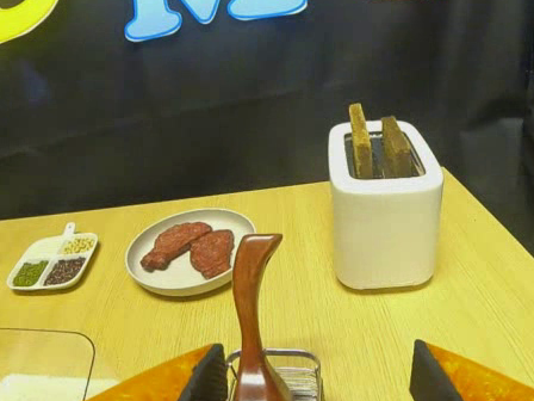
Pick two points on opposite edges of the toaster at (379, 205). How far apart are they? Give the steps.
Physical span ≈ 11.3 cm
Edges: (333, 207), (440, 203)
Span in pixels = √((440 - 333)² + (207 - 203)²) = 107 px
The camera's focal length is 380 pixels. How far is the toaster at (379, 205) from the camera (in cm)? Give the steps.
Distance from the camera = focal length · physical span / span in pixels = 380 · 11.3 / 107 = 40.1 cm
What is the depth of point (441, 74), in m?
0.773
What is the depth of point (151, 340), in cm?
38.3
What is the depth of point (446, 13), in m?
0.719
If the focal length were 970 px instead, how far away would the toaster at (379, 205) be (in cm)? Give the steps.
Distance from the camera = focal length · physical span / span in pixels = 970 · 11.3 / 107 = 102.4 cm
